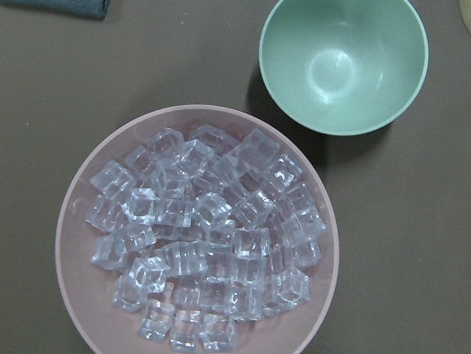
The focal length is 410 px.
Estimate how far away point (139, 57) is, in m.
0.404
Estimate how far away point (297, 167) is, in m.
0.294
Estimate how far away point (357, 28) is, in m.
0.375
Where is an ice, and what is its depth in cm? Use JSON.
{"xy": [218, 335], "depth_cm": 32.1}
